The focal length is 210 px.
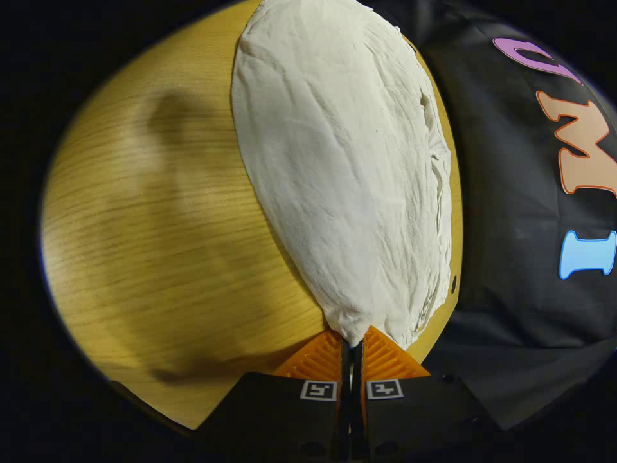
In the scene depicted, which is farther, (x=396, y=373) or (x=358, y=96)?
(x=358, y=96)

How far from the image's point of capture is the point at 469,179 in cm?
45.5

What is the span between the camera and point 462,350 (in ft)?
1.634

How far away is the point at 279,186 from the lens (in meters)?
0.095

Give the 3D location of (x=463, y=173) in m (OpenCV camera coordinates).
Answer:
(0.457, -0.210, 0.472)

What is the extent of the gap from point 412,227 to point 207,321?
17.9cm

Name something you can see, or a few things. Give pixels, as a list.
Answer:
- trousers (349,173)

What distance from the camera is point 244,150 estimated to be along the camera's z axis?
8.7cm

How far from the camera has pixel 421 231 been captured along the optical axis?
173mm

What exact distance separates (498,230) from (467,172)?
8.78 inches

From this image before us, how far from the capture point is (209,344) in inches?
2.93

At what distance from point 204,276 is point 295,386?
6.1cm

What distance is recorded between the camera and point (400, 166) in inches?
6.22

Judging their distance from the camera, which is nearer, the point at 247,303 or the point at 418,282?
the point at 247,303

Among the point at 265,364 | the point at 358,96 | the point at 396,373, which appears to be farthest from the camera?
the point at 358,96

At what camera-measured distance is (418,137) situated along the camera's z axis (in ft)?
0.534

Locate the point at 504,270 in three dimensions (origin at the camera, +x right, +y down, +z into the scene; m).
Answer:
(0.573, 0.133, 0.394)

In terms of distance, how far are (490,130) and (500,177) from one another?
0.170m
